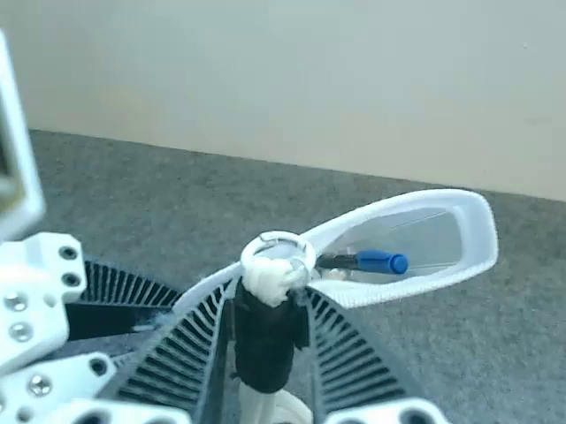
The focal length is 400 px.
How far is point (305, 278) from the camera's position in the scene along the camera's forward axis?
0.401 ft

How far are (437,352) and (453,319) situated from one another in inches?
1.45

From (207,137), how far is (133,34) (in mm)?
138

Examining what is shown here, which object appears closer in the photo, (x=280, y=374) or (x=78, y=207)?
(x=280, y=374)

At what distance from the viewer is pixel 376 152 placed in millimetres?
469

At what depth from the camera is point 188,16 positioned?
422 millimetres

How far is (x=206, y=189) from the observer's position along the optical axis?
454 millimetres

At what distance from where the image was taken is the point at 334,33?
1.319 feet

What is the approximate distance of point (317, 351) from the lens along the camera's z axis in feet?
0.31

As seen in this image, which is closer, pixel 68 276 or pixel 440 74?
pixel 68 276

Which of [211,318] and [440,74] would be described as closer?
[211,318]

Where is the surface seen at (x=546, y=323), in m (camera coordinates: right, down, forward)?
(0.201, 0.089, 0.318)

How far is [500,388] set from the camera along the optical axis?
0.27 m

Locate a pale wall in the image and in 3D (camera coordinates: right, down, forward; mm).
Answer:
(309, 79), at (18, -145, 436)

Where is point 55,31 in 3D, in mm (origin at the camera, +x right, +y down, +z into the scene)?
(-278, -211, 465)

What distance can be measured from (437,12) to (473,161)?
0.17m

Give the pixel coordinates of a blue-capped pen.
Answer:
(376,261)

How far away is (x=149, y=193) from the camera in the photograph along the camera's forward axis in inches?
17.58

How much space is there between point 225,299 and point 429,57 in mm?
368
